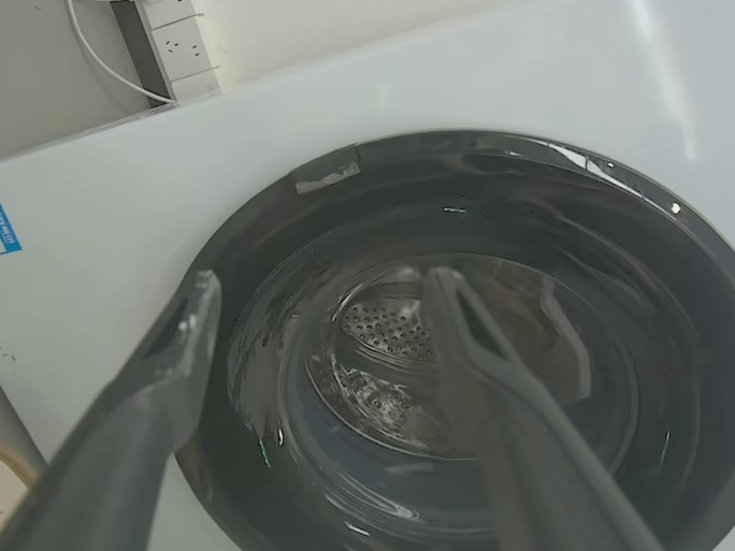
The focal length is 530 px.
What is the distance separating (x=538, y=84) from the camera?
1.191 feet

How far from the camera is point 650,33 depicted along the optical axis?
34.6 cm

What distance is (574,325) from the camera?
1.452 feet

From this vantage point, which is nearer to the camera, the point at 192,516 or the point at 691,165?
the point at 691,165

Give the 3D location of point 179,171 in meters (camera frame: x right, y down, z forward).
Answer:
(-0.155, -0.086, 0.423)

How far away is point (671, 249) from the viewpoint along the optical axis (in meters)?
0.371

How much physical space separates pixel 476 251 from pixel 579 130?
11.2 centimetres

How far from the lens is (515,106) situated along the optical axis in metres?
0.371

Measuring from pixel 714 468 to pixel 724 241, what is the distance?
20.0cm

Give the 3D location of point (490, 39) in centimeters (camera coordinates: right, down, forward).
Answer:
(8.4, -16.2, 35.7)

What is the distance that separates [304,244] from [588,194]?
0.203m

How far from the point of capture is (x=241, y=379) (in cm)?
46.8

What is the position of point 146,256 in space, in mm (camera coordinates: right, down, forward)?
(-196, -17, 457)

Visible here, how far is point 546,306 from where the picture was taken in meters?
0.439

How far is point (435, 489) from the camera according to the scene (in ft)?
1.832

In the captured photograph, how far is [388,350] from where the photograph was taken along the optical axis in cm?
50.6

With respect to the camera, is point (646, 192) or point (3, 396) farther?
point (3, 396)

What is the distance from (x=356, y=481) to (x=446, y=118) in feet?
1.212

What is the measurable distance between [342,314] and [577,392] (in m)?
0.219

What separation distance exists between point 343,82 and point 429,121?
0.227ft
